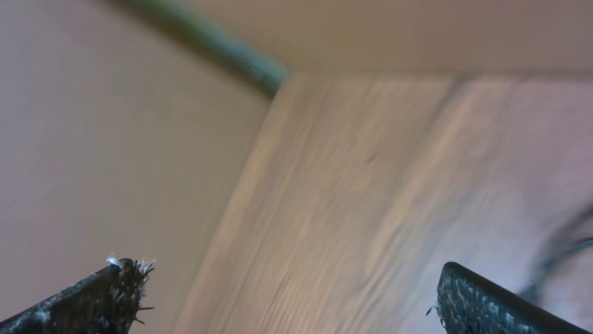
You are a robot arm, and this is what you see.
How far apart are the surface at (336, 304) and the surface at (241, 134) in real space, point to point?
~39.0 cm
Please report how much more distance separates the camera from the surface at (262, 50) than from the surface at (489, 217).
~28.2 cm
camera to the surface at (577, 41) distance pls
~21.6 cm
